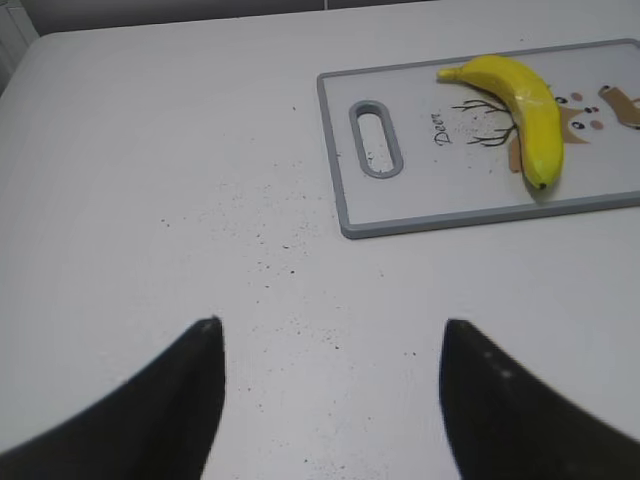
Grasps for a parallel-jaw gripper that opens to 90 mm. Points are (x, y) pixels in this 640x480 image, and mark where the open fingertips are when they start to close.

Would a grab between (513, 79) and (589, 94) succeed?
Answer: No

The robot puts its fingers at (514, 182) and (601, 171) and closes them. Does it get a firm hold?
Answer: No

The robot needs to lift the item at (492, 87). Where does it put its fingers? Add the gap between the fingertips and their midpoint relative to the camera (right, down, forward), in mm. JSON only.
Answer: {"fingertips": [[497, 136], [563, 128]], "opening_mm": 62, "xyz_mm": [195, -88, 464]}

